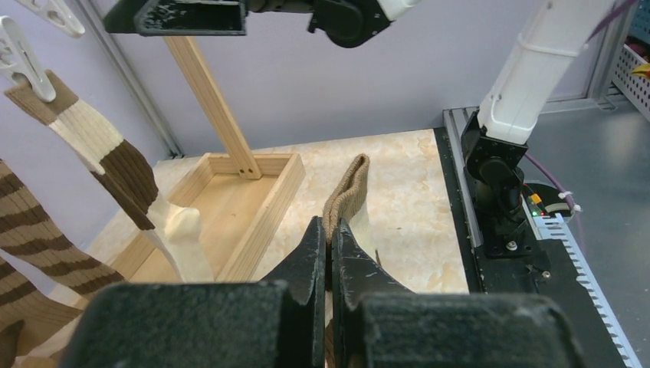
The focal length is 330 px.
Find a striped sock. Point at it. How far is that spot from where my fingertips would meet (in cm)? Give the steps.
Where the fingertips would meet: pixel (330, 227), depth ≈ 14.9 cm
Striped sock: pixel (118, 166), depth ≈ 27.6 cm
Forward = object depth - fingertip depth = 27.6 - 14.9 = 12.7 cm
Right of the fingertips ≈ -17.8 cm
Down from the fingertips ≈ -3.4 cm
Straight-line distance = sqrt(forward^2 + right^2 + down^2) = sqrt(12.7^2 + (-17.8)^2 + (-3.4)^2) = 22.1 cm
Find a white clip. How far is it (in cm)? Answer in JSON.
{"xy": [21, 67], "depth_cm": 21.6}
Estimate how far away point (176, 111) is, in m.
0.861
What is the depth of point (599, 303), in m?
0.378
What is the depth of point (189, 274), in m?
0.359
